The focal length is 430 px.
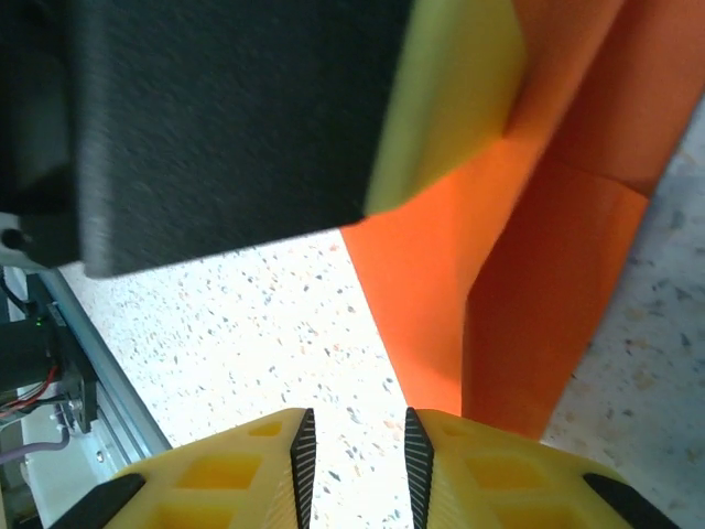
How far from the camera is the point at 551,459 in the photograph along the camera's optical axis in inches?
2.58

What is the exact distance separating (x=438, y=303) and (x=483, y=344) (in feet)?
0.049

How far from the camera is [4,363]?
14.57 inches

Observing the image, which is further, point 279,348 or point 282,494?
point 279,348

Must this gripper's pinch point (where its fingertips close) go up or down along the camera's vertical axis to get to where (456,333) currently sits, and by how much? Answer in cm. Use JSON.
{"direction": "up", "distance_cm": 1.9}

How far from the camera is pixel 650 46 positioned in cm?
7.1

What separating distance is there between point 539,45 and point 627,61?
1.6 cm

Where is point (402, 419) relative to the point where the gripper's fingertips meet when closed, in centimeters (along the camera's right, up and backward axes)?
(1.3, -0.9, -3.1)

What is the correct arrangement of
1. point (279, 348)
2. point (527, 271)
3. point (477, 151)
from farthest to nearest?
1. point (279, 348)
2. point (527, 271)
3. point (477, 151)

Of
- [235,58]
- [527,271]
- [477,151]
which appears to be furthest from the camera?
[527,271]

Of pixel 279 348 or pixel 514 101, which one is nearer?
pixel 514 101

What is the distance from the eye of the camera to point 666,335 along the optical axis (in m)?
0.076

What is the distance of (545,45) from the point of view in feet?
0.266

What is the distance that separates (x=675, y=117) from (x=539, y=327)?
4.5 cm

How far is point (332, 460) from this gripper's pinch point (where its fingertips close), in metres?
0.066

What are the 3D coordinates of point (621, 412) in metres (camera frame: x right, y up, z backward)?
(0.052, -0.028, -0.083)

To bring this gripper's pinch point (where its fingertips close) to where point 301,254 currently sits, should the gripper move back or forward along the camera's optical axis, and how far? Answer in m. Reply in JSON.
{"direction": "forward", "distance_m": 0.052}

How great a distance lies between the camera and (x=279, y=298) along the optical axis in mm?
158

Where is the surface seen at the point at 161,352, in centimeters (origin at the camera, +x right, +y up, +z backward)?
(-11.1, -4.8, -24.7)

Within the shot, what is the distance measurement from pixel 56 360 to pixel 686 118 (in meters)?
0.480

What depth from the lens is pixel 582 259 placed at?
3.29 inches

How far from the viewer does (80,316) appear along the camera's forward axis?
375 millimetres

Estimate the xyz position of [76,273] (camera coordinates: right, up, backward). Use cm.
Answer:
(-23.3, -0.4, -35.9)

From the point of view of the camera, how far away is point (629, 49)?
73 mm

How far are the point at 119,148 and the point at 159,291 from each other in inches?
8.34

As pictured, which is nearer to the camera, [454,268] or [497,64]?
[497,64]

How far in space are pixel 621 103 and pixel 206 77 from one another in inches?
2.78
